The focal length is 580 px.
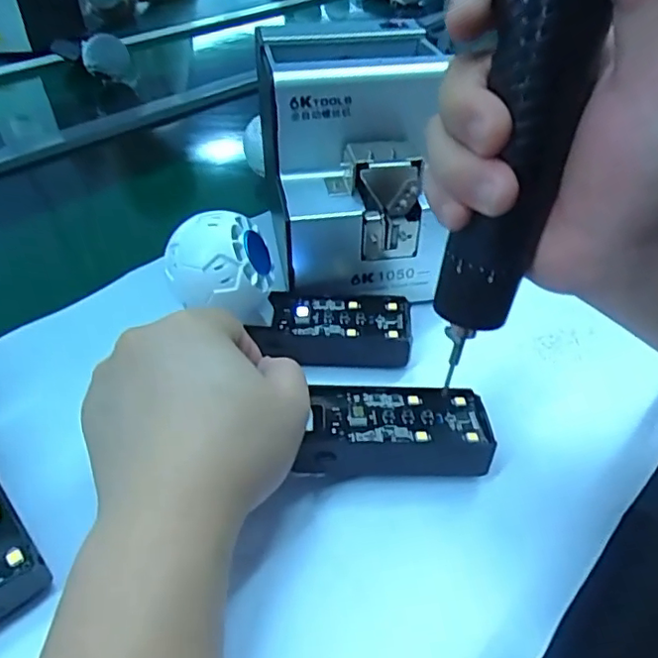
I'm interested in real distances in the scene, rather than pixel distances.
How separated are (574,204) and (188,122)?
2.268ft

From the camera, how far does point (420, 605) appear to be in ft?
0.836

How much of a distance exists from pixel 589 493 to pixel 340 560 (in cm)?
14.0

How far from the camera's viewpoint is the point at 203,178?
3.171ft

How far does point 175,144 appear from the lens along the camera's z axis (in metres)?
0.843

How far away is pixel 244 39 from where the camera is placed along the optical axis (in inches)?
48.44

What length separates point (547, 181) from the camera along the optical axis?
217 millimetres

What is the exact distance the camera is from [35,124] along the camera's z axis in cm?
106.1

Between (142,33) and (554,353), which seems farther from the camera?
(142,33)

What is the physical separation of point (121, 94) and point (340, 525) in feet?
2.818

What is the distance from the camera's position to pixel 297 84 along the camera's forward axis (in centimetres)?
35.4

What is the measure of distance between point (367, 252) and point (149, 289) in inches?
6.65

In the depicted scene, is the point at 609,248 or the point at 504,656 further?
the point at 504,656

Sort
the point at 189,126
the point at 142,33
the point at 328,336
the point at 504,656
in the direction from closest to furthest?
1. the point at 504,656
2. the point at 328,336
3. the point at 189,126
4. the point at 142,33

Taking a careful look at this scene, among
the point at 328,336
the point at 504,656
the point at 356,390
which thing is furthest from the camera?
the point at 328,336

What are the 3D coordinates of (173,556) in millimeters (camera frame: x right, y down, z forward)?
(-52, 77, 195)

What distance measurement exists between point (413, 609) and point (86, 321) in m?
0.297

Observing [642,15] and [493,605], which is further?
[493,605]

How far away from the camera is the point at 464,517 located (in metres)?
0.291

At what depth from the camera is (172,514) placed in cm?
20.5

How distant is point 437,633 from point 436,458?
78 mm

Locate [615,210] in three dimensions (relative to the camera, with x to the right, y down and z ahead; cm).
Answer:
(10.2, -4.2, 20.6)

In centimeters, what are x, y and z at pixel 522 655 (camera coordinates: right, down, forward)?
(8.2, 13.7, 24.4)
